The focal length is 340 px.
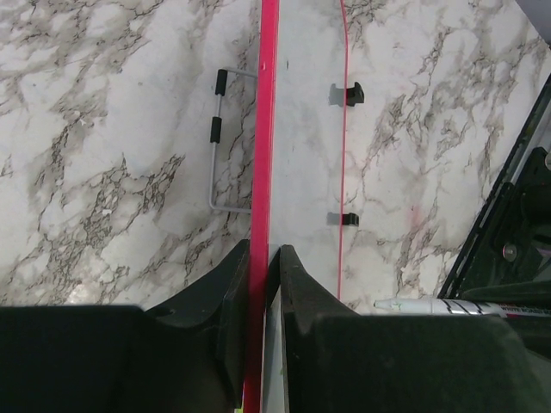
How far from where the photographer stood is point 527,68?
21.81 inches

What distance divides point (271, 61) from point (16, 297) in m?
0.31

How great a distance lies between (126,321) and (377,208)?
422 millimetres

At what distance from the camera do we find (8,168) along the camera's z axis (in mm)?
290

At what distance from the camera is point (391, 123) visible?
44.6cm

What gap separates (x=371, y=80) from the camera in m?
0.44

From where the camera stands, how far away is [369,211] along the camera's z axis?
1.403 ft

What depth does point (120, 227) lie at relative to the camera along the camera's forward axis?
1.053ft

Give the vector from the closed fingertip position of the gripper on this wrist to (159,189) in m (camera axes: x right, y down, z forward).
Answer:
(-0.111, -0.040, 0.186)

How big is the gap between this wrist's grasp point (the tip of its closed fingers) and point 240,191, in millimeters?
223

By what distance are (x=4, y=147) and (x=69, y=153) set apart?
4.9cm

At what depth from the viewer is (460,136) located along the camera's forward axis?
49.2cm

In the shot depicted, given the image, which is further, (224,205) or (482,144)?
(482,144)

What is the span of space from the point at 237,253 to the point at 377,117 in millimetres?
370

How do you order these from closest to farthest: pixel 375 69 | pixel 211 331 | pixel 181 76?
pixel 211 331
pixel 181 76
pixel 375 69

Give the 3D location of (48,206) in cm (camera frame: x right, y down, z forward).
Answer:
(-20.6, -0.4, 30.0)

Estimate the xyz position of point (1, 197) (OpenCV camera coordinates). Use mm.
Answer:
(-239, -11, 288)

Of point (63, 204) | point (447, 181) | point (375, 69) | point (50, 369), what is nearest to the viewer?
point (50, 369)

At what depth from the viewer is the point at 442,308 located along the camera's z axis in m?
0.17

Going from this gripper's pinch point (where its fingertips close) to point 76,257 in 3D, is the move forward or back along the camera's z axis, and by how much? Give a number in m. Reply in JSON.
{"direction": "forward", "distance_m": 0.158}

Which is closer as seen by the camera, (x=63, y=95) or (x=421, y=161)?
(x=63, y=95)

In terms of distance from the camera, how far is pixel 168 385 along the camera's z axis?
50mm

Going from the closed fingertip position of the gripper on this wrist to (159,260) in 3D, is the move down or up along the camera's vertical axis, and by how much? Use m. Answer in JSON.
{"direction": "down", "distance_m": 0.030}

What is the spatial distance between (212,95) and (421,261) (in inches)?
13.44

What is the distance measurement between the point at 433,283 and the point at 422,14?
0.38 metres

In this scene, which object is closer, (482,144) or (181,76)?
(181,76)

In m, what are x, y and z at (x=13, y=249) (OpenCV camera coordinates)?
(-0.230, 0.033, 0.290)
